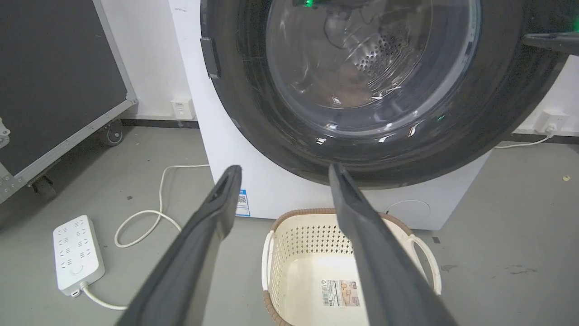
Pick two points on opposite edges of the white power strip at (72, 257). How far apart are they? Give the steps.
Actual span ~ 11.1 cm
Opposite edges: (55, 262), (99, 250)
Span in pixels = sqrt((99 - 55)**2 + (262 - 250)**2) = 46 px
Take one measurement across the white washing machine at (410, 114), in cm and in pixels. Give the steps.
Actual span ~ 56.7 cm
Opposite edges: (196, 114), (528, 114)
Span in pixels = 528 - 196 = 332 px
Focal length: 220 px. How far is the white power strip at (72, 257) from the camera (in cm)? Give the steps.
Depth = focal length * actual span / span in pixels = 220 * 11.1 / 46 = 53.1 cm
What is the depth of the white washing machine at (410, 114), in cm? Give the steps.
Depth = focal length * actual span / span in pixels = 220 * 56.7 / 332 = 37.6 cm
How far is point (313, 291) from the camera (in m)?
0.50
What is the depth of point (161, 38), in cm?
90.0
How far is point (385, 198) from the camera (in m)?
0.54
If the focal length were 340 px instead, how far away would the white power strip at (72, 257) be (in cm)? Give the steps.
Depth = focal length * actual span / span in pixels = 340 * 11.1 / 46 = 82.0 cm
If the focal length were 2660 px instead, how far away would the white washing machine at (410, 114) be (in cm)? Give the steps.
Depth = focal length * actual span / span in pixels = 2660 * 56.7 / 332 = 454.3 cm
